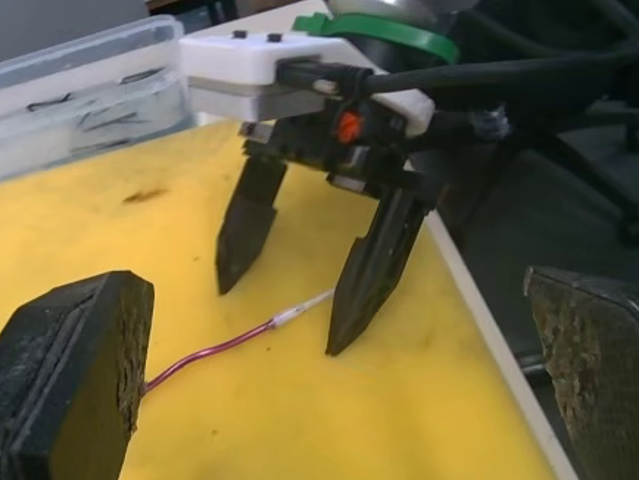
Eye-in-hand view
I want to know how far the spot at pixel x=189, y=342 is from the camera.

~27.1cm.

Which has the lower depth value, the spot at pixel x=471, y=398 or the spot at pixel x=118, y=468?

The spot at pixel x=118, y=468.

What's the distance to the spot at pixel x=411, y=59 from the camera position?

~25.5cm.

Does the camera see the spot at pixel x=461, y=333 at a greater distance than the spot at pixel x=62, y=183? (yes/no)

No.

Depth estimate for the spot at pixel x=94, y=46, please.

~52.2cm.

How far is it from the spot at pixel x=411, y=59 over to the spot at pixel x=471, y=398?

~14.3cm.

